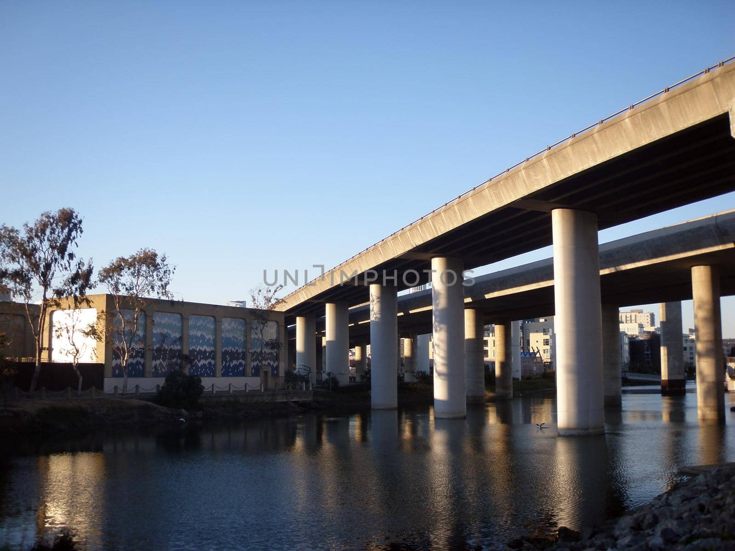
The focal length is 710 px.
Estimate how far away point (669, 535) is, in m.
12.023
